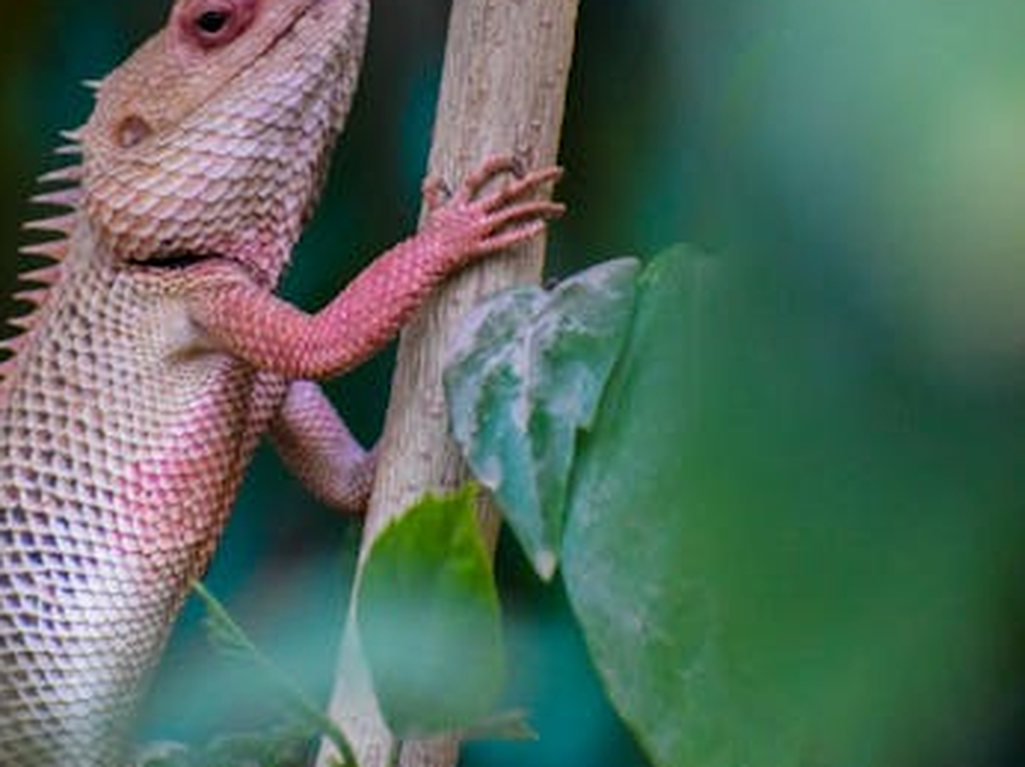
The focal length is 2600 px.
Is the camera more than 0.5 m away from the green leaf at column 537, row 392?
No

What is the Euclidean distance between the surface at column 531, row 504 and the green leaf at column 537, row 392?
0.012 m

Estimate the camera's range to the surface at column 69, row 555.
0.310 m

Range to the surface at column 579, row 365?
0.234 m

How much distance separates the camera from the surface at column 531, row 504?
0.229 m

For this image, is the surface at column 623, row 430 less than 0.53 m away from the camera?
Yes

